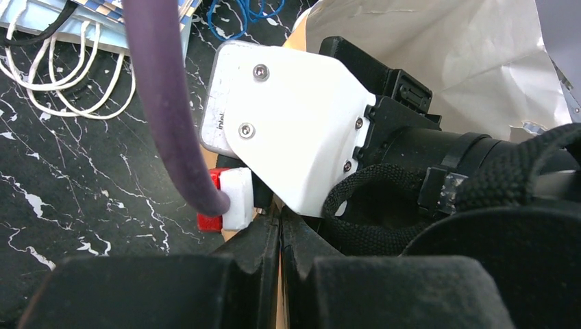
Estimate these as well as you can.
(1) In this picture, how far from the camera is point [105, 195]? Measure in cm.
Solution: about 34.1 cm
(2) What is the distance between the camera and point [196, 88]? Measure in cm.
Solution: about 38.3 cm
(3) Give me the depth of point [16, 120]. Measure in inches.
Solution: about 12.7 in
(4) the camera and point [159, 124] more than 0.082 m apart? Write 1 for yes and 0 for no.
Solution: 0
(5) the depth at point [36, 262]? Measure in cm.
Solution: about 31.5 cm
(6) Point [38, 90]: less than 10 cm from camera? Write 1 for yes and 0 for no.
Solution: 0
